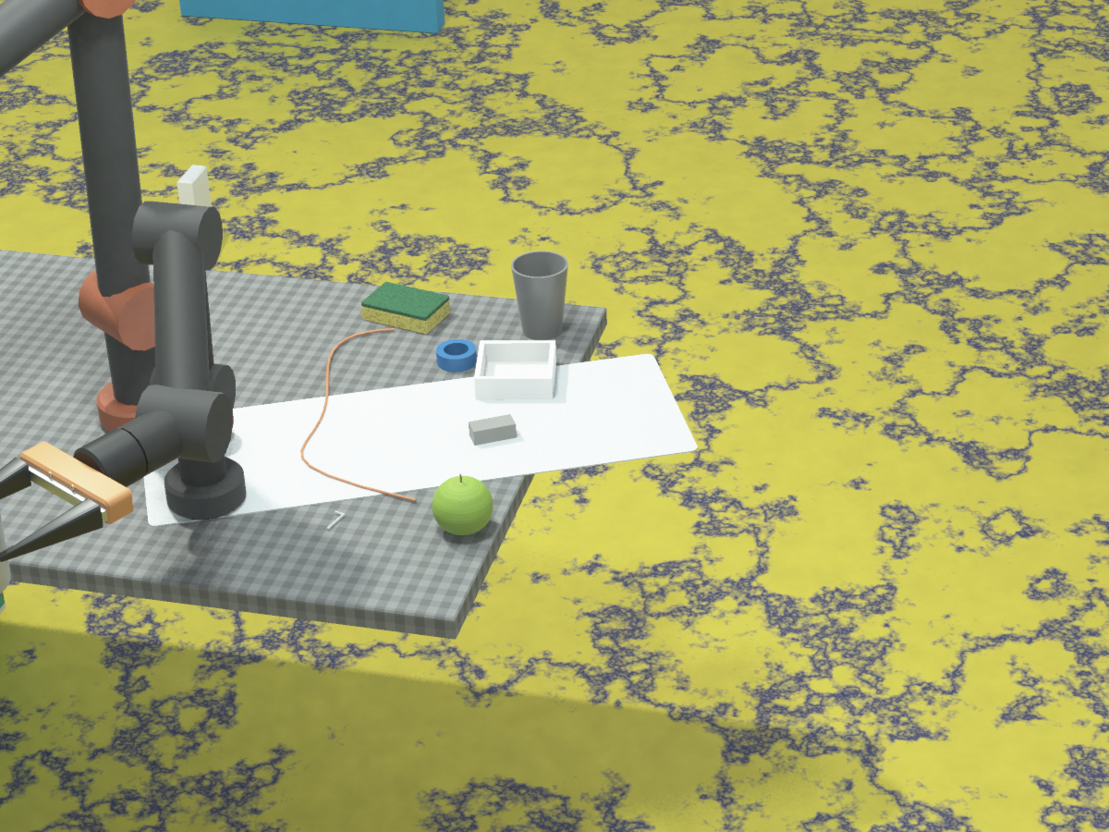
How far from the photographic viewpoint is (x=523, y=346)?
293.3cm

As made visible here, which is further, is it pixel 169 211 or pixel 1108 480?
pixel 1108 480

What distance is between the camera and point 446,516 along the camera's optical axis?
8.514ft

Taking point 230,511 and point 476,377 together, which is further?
point 476,377

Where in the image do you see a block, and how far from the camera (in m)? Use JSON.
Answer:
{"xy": [493, 429], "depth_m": 2.781}

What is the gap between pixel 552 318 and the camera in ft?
9.779

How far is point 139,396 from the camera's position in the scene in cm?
281.7

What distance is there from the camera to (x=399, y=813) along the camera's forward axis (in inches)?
125.97

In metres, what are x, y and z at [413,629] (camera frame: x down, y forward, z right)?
(0.230, 2.515, -0.152)

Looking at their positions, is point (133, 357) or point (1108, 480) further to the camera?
point (1108, 480)

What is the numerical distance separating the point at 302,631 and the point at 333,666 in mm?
104

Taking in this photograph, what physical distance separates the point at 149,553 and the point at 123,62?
0.552 metres

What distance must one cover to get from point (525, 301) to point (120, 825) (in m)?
0.929

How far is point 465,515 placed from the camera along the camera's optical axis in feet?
8.500

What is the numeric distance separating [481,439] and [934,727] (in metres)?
0.922

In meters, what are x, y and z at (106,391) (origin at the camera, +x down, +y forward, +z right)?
(-0.030, 2.854, -0.548)

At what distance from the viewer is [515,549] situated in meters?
3.727

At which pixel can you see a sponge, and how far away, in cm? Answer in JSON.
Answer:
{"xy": [406, 307], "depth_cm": 303.0}

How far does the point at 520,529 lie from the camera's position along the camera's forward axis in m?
3.775
